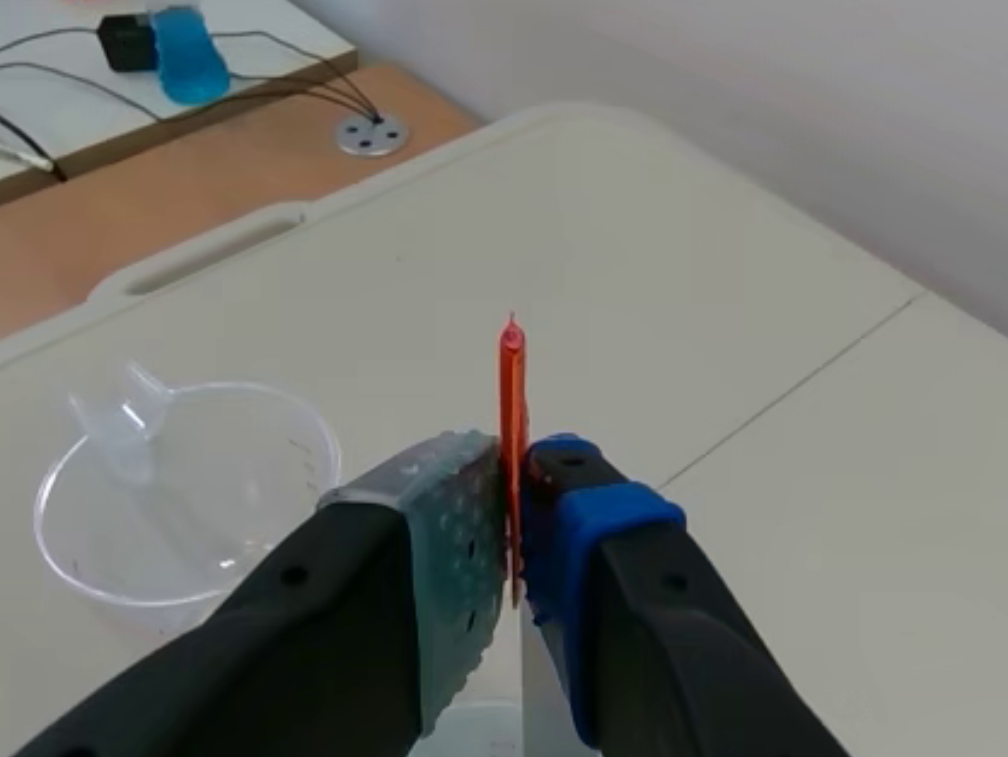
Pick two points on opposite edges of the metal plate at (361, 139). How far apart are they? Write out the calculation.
Physical size ≈ 7.1 cm
Edge pixels: (337, 134), (407, 134)
Apparent size = 407 − 337 = 70 px
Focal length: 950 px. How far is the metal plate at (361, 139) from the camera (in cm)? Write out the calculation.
Depth = focal length × physical size ÷ apparent size = 950 × 7.1 ÷ 70 = 96.4 cm
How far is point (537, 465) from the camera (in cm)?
11.8
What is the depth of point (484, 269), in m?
0.506
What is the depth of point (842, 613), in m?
0.388
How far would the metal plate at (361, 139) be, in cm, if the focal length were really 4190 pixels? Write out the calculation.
Depth = focal length × physical size ÷ apparent size = 4190 × 7.1 ÷ 70 = 425.0 cm
